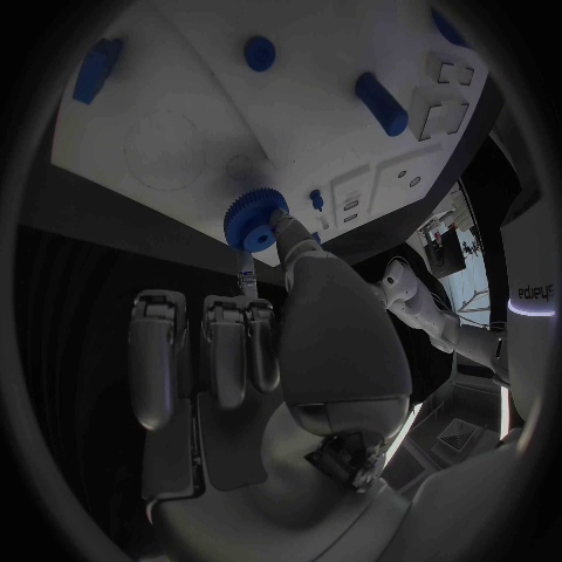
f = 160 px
what depth is the board @ (177, 130) at
[A] 0.14 m
[B] 0.07 m
Answer: B
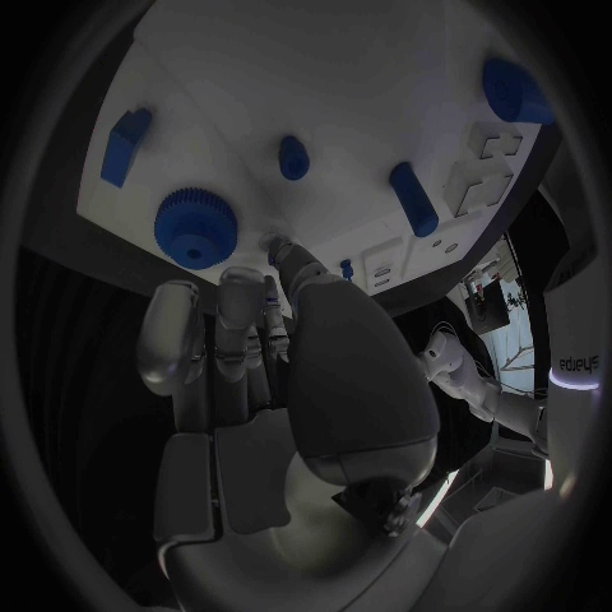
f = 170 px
what depth is pixel (432, 297) at
[A] 0.28 m
[B] 0.14 m
[C] 0.53 m
[D] 1.02 m
Answer: C
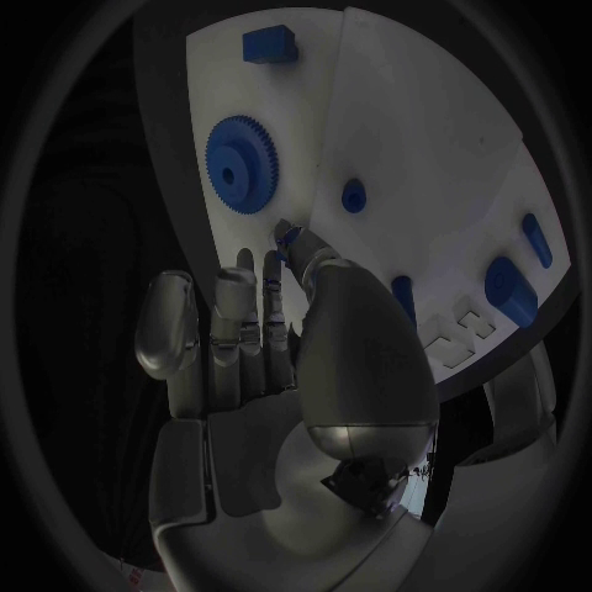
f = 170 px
what depth is pixel (225, 148) at
[A] 0.35 m
[B] 0.70 m
[C] 0.09 m
[D] 0.17 m
Answer: C
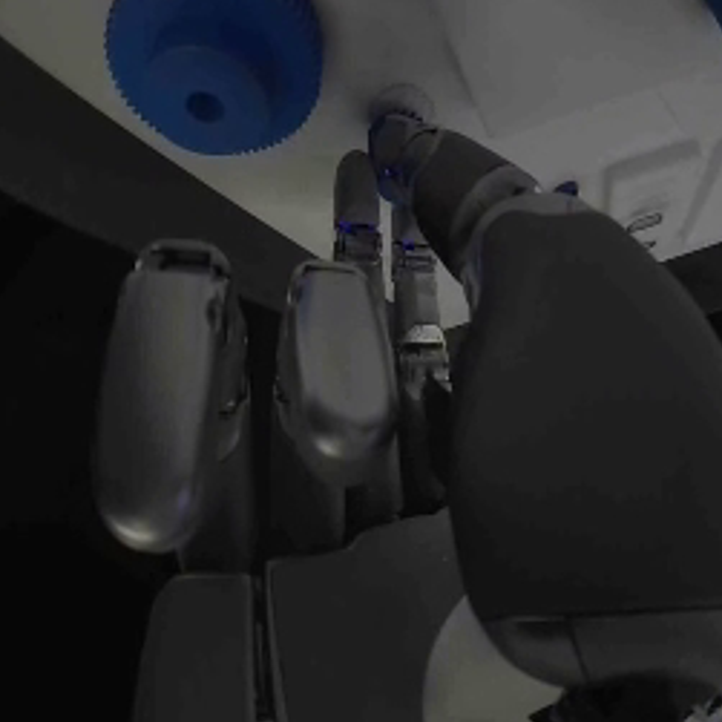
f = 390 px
what depth is pixel (231, 240) at
[A] 0.21 m
[B] 0.38 m
Answer: A
